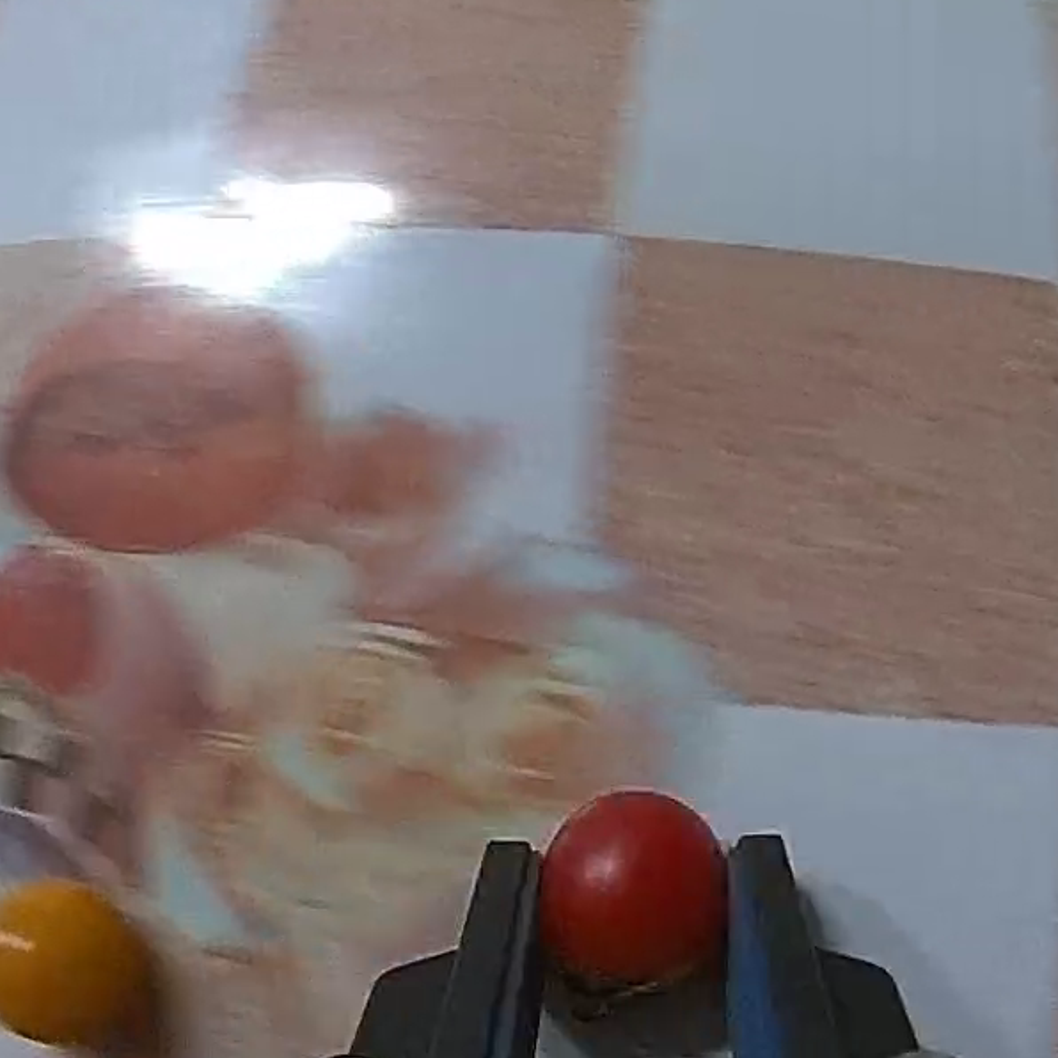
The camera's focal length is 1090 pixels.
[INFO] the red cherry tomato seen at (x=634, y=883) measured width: 0.02 m
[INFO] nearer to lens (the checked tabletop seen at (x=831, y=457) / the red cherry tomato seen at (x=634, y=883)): The red cherry tomato
